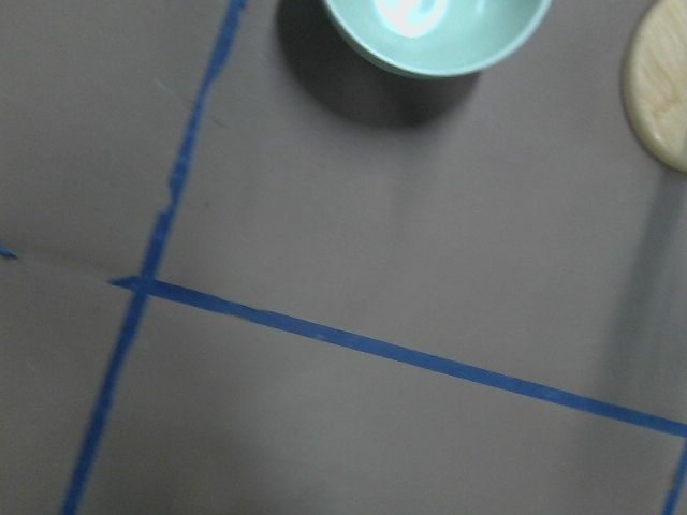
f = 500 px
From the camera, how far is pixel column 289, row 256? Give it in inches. Roughly 12.3in.
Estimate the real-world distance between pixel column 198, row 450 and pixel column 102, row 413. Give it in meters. Roughly 0.062m.
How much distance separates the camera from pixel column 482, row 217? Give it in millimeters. Roughly 330mm.
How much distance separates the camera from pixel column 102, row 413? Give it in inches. Roughly 11.9in.
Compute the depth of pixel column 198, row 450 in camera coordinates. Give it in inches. Roughly 12.3in.
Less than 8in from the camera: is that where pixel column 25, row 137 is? No.
